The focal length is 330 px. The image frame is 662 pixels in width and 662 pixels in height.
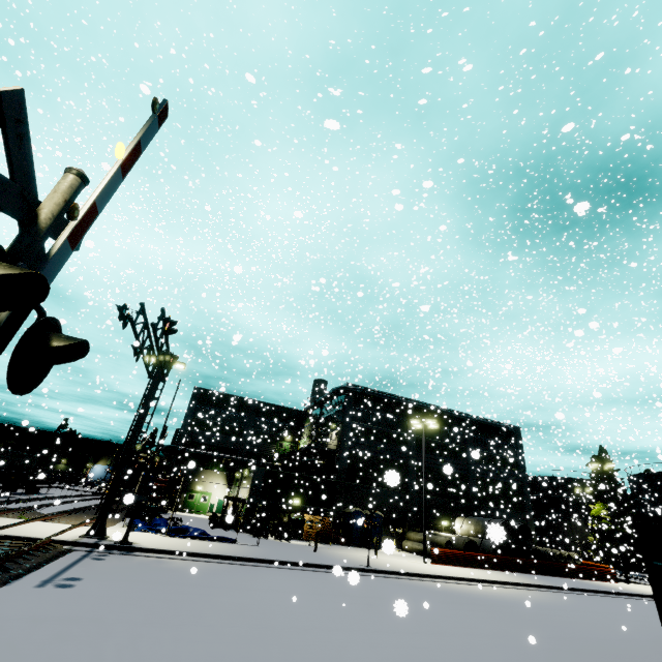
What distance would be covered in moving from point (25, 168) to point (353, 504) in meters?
34.5

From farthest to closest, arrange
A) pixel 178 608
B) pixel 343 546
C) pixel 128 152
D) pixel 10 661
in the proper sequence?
pixel 343 546 → pixel 178 608 → pixel 10 661 → pixel 128 152

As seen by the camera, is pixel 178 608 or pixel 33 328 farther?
pixel 178 608

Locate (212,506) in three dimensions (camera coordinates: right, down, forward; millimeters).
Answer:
(-14637, 21668, 40906)

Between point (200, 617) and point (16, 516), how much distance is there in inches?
704

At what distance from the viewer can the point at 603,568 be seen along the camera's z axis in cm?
2831

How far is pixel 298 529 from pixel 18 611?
2385 cm

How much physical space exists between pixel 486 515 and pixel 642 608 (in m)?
18.0

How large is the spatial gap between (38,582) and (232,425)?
3753cm

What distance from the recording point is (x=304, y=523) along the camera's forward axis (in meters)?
28.4

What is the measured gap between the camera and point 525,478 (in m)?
40.3

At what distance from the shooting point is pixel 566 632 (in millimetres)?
11742

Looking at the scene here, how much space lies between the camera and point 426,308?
7305mm

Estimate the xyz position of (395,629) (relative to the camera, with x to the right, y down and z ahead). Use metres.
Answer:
(1.85, 8.56, 9.49)

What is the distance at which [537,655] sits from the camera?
9.04 meters

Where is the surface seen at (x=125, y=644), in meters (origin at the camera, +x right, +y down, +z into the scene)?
(-3.95, 6.04, 6.37)

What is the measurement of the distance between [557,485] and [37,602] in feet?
225

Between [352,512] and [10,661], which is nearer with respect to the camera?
[10,661]

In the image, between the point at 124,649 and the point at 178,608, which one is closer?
the point at 124,649

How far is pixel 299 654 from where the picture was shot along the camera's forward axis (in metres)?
7.04

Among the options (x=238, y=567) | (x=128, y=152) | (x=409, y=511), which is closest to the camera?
(x=128, y=152)

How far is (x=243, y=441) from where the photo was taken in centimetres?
4522

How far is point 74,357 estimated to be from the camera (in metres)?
3.40
